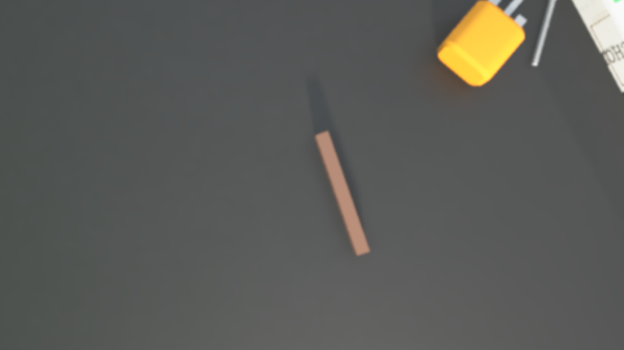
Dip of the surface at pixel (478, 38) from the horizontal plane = 0 deg
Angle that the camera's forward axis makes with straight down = 3 deg
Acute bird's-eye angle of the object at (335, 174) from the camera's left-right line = 71 deg
